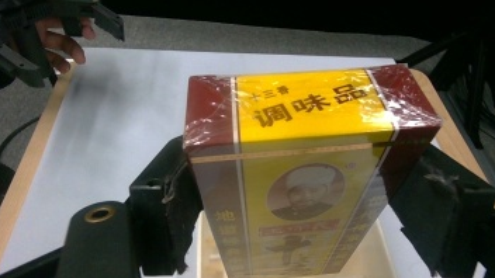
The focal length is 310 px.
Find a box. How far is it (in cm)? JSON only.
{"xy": [305, 141], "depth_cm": 6.1}
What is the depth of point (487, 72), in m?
1.278
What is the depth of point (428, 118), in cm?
6.3
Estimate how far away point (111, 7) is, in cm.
139.4
